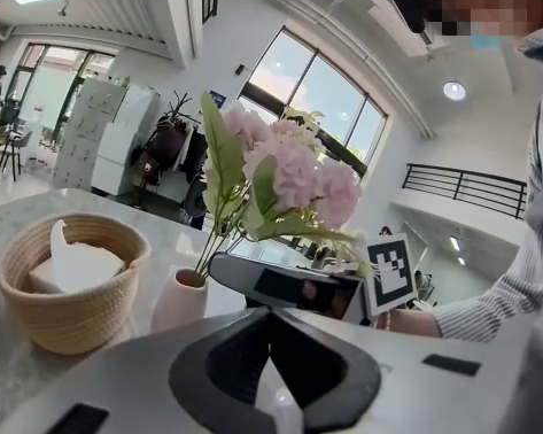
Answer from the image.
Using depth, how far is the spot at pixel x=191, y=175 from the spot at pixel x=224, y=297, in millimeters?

2717

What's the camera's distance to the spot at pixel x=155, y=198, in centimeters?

273.4

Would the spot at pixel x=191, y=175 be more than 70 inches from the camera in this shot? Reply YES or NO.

YES

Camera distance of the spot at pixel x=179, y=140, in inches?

83.7

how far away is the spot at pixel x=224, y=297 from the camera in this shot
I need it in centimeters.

34.2

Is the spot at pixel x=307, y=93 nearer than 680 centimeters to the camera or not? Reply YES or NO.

YES

